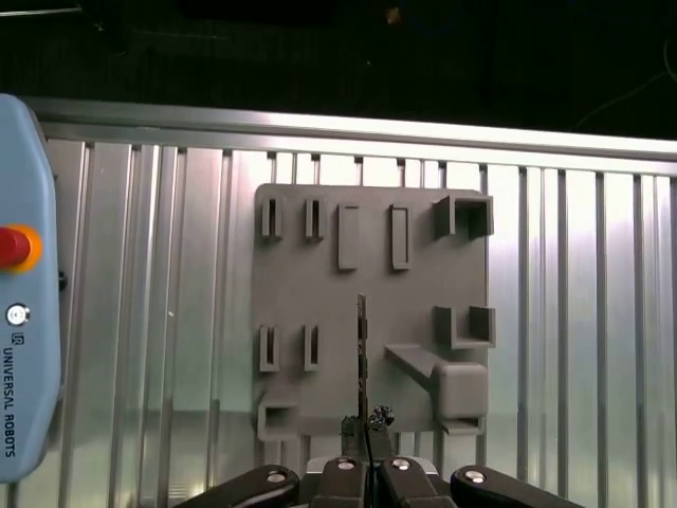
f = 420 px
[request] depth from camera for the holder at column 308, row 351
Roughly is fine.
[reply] 339mm
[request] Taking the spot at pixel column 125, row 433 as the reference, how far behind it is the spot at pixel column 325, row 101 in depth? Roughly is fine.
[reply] 819mm
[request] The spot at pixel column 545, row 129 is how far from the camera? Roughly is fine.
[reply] 1240mm
